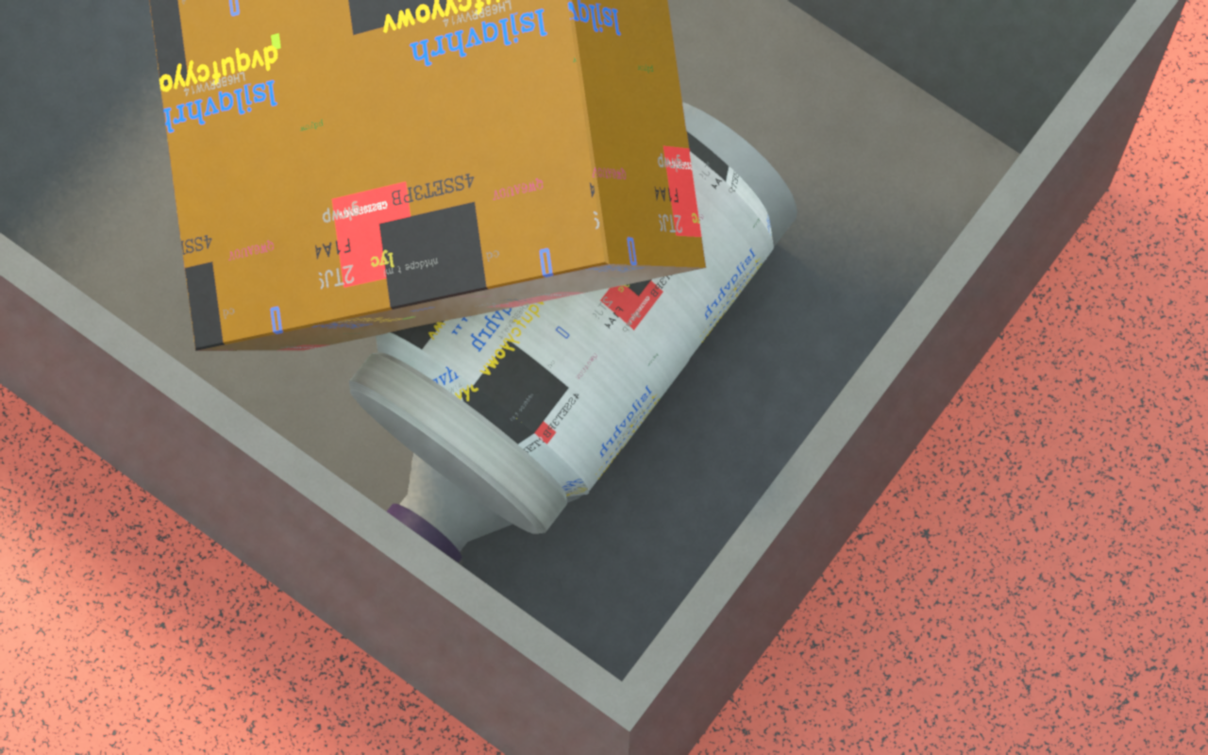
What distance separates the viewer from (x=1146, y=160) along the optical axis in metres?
1.116

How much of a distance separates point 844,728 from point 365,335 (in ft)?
0.752

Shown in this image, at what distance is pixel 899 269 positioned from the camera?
1.099 metres

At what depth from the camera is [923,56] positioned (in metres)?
1.099

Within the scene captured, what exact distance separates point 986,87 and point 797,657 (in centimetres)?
21.5

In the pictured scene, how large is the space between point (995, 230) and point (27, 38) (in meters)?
0.398

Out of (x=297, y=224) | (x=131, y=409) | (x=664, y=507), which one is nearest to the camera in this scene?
(x=297, y=224)

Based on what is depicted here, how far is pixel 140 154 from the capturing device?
111.2cm

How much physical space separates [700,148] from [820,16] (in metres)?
0.200

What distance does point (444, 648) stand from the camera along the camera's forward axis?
3.127 feet

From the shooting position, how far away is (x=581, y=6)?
85.1 centimetres

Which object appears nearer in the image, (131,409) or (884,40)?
(131,409)

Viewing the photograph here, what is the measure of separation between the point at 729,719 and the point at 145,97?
31.4 cm

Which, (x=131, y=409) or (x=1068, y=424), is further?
(x=1068, y=424)

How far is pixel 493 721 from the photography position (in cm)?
100.4

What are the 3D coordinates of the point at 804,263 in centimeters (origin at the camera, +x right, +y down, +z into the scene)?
(7.2, -4.1, 109.9)

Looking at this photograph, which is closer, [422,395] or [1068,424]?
[422,395]

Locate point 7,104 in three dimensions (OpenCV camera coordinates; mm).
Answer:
(-219, -100, 1119)

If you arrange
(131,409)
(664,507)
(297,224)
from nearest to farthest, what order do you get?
(297,224), (131,409), (664,507)

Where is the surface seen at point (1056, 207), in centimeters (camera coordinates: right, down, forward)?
(14.9, -5.6, 100.4)

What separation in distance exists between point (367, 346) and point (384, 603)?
0.157 metres

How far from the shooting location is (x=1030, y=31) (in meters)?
1.031

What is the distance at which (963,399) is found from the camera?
3.561 feet
